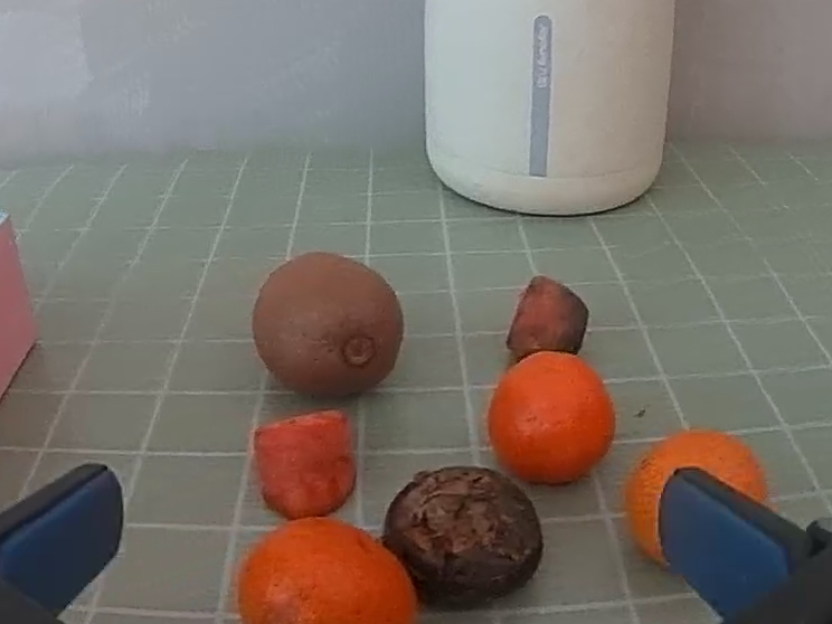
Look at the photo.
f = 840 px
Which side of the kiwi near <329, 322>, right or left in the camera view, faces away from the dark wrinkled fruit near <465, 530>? Left
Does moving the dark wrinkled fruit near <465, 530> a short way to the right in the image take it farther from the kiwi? Yes
